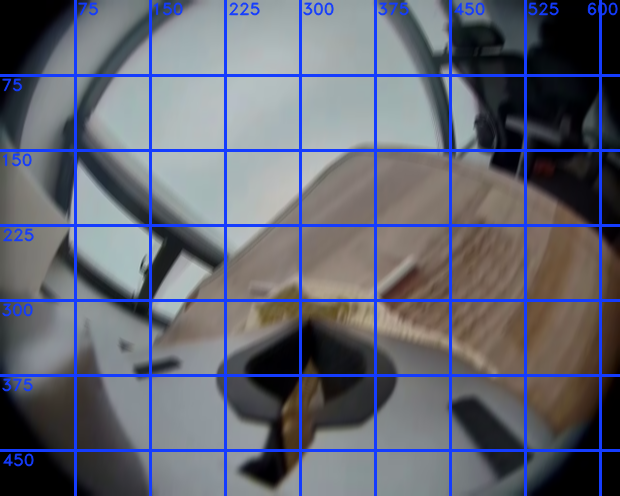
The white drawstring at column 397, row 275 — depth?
11.5 centimeters

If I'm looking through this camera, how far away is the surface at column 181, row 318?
37.8 centimeters

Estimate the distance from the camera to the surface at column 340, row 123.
55.8 centimeters

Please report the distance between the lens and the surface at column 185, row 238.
54.4 centimeters

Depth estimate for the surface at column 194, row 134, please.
41.3 centimeters

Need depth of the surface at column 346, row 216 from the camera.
20.3 centimeters

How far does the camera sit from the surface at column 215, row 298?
29.6 centimeters

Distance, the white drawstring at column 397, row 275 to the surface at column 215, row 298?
36.2 centimeters

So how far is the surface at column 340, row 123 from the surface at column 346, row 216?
64.3 centimeters

